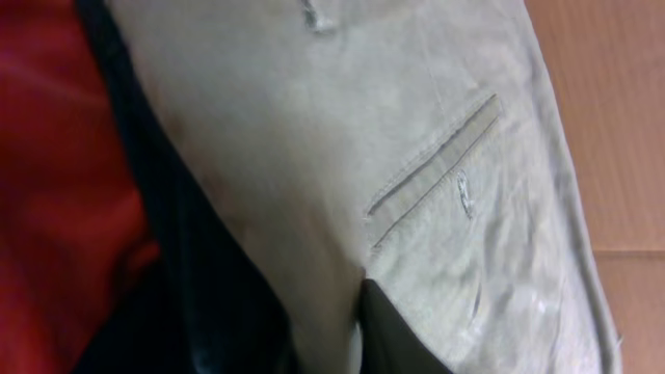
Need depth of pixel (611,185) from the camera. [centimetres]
Estimated at 27.0 cm.

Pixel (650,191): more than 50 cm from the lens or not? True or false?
false

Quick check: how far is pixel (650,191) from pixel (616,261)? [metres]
It's about 0.069 m.

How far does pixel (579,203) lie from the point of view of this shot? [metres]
About 0.285 m from the camera.

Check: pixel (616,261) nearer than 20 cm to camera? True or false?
false

